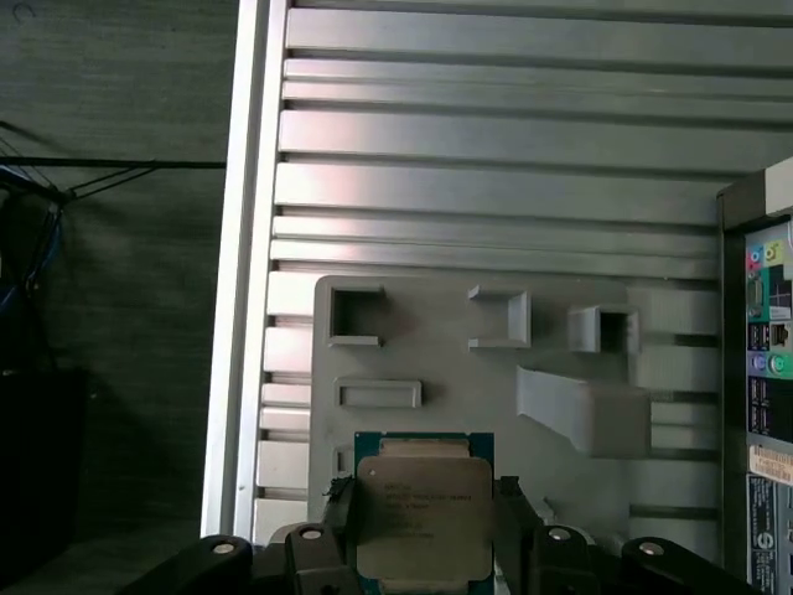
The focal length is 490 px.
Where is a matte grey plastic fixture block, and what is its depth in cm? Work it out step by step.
Pixel: (601, 415)
Endpoints: (576, 449), (587, 382)
Span in the image = sqrt((587 - 576)**2 + (449 - 382)**2) = 68 px
Real span ~ 2.8 cm
Distance = focal length * real span / span in the image = 490 * 2.8 / 68 = 20.2 cm
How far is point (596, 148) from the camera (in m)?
0.352
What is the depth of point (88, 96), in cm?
125.0
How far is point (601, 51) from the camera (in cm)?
35.7
